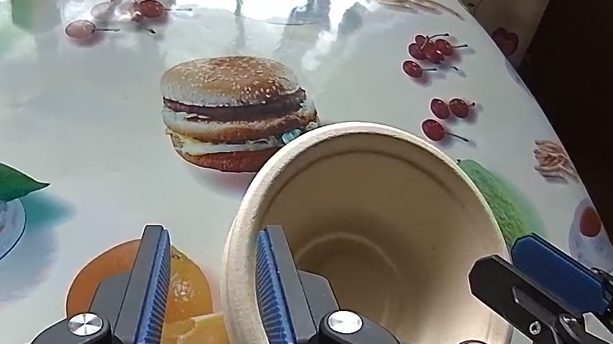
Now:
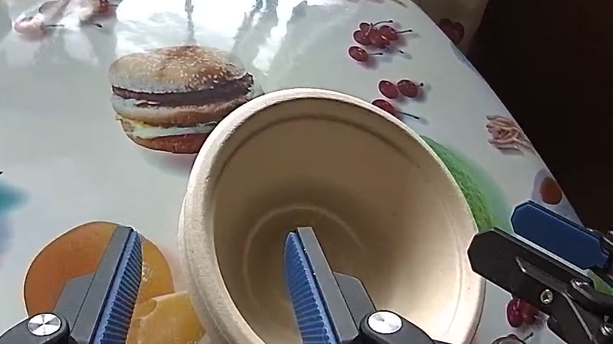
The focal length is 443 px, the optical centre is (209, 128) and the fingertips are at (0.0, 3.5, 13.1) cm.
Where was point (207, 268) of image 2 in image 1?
[244, 291]
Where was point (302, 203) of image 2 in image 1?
[345, 232]
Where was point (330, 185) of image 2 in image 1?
[375, 217]
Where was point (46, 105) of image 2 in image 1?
[96, 114]
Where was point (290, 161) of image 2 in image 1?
[338, 193]
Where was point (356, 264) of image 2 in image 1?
[392, 293]
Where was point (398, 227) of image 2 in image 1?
[436, 261]
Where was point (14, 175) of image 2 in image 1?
[61, 188]
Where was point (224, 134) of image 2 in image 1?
[277, 166]
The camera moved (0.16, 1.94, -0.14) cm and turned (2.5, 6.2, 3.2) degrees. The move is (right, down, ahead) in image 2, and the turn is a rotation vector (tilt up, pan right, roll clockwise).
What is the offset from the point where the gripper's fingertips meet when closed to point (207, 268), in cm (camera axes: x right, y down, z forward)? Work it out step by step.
Same point in image 1: (244, 291)
Lens distortion: too large to triangulate
Estimated depth ≈ 13.0 cm
Right of the camera ≈ -0.1 cm
Down from the camera ≈ 4.3 cm
From the fingertips = (right, down, depth) - fingertips = (-0.1, 4.3, 13.0) - (0.0, 3.5, 13.1) = (-0.1, 0.8, -0.1) cm
Between the fingers? yes
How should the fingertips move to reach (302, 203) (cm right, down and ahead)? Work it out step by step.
Same point in image 1: (345, 232)
Lens distortion: too large to triangulate
Estimated depth ≈ 18.8 cm
Right of the camera = (x - centre x) * depth / focal length = (302 - 209) * 18.8 / 443 = 3.9 cm
Down from the camera = (y - centre y) * depth / focal length = (203 - 128) * 18.8 / 443 = 3.2 cm
From the fingertips = (right, down, depth) - fingertips = (3.9, 3.2, 18.8) - (0.0, 3.5, 13.1) = (3.9, -0.3, 5.7) cm
Between the fingers? no
